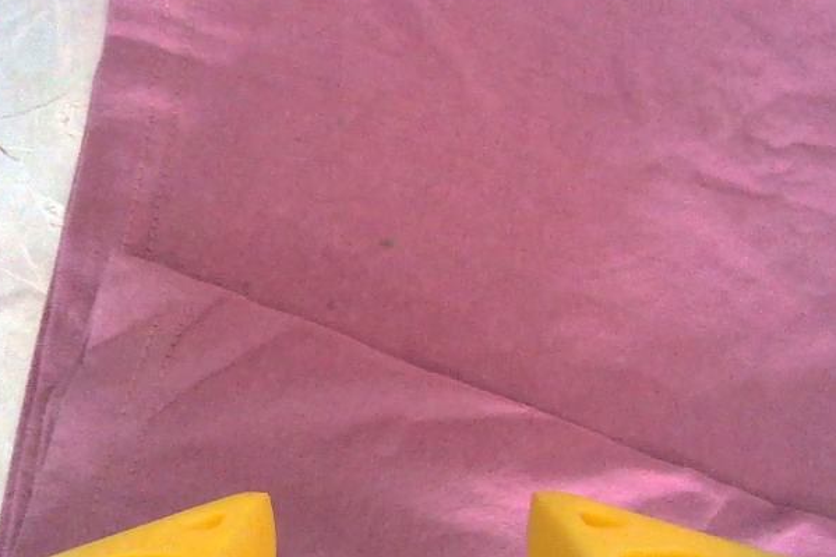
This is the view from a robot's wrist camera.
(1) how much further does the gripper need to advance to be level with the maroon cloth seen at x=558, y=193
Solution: 11 cm
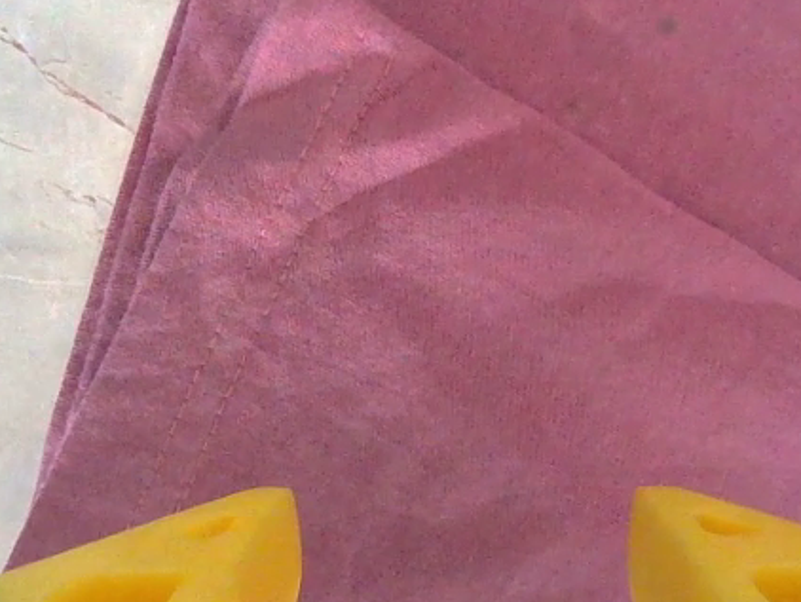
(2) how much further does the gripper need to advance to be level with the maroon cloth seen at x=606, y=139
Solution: 7 cm
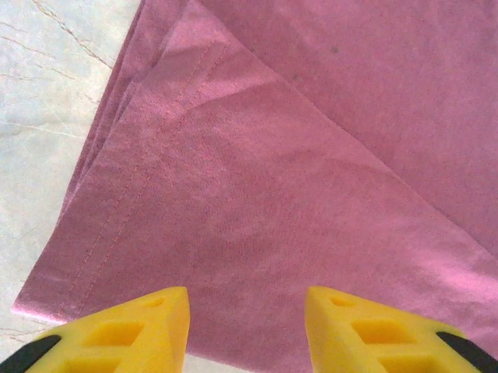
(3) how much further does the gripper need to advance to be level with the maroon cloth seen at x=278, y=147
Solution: 7 cm
